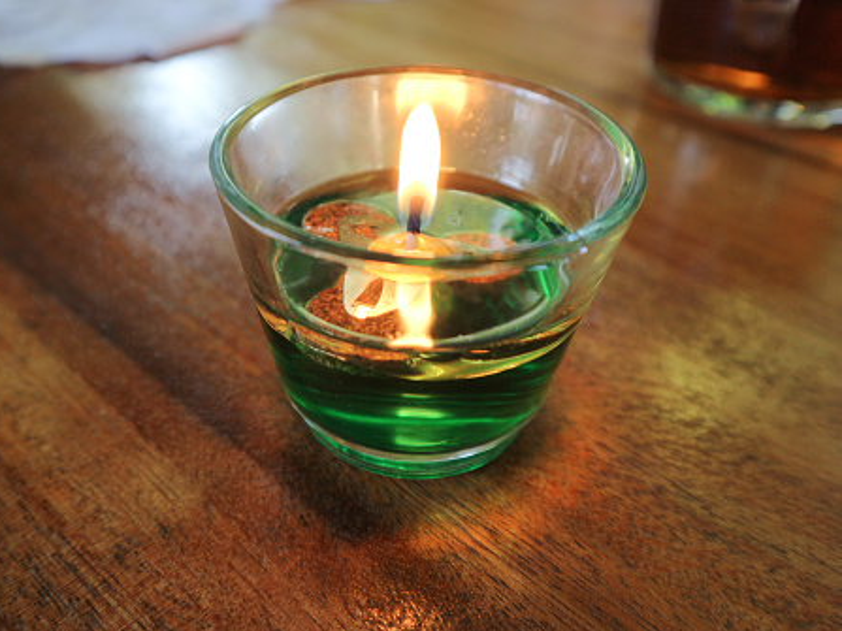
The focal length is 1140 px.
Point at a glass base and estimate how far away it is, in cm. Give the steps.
Position in the image: (413, 460)
Edge pixels: (313, 436), (501, 453)
Apparent span = sqrt((501 - 313)^2 + (453 - 436)^2) = 189 px
Actual span ≈ 3.8 cm
Depth = focal length * actual span / apparent span = 1140 * 3.8 / 189 = 22.9 cm
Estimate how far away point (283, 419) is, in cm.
24.5
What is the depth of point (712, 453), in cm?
23.8
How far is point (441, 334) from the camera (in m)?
0.210
